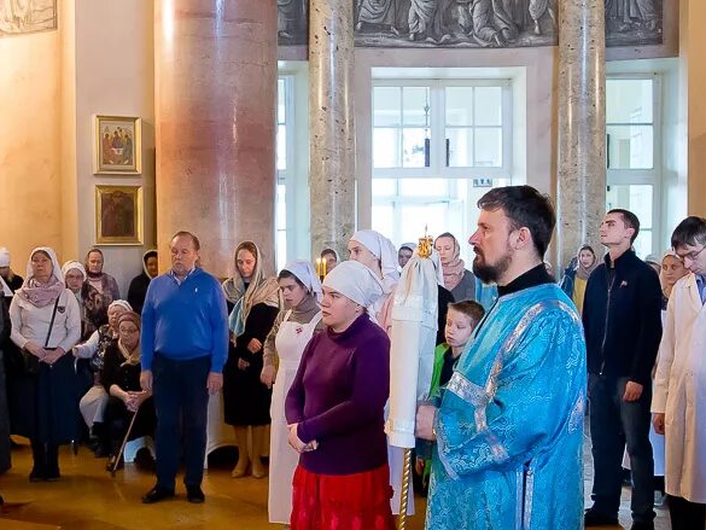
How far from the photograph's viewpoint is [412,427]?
3.30m

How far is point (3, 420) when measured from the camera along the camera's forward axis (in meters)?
6.72

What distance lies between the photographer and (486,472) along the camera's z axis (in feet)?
9.96

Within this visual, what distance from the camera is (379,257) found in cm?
608

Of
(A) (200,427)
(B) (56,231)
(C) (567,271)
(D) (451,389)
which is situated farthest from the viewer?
(B) (56,231)

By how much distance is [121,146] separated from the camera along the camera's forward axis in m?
12.6

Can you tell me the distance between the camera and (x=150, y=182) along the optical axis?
1275 centimetres

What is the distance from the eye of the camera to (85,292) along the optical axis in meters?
9.17

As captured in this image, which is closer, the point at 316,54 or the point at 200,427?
the point at 200,427

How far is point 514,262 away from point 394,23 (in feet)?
41.3

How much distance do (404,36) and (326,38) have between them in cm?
160

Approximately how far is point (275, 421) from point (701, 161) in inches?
405

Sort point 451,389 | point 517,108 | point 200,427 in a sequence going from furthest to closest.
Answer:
point 517,108 → point 200,427 → point 451,389

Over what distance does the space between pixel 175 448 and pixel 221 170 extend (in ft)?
9.89

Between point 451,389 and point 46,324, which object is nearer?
point 451,389

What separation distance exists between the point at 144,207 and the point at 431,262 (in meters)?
9.59

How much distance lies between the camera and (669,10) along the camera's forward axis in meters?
14.9

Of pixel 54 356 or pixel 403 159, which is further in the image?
pixel 403 159

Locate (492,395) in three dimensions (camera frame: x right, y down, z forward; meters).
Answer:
(0.40, 0.38, 3.01)

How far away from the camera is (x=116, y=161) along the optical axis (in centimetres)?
1254

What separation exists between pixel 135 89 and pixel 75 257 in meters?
2.22

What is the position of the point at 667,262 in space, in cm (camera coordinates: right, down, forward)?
(250, -1, 846)

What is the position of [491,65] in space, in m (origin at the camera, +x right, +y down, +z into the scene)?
(1.98, -2.86, 15.22)
